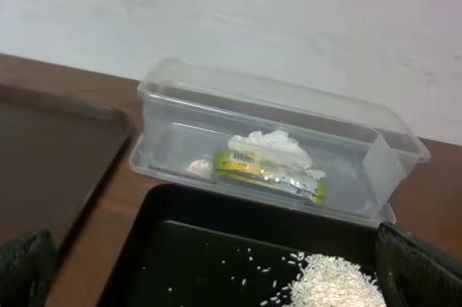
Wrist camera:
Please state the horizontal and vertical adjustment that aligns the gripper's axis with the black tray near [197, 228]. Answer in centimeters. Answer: left by 1.1 / down by 14.7
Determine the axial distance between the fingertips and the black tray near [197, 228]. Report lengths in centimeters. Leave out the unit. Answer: 18.4
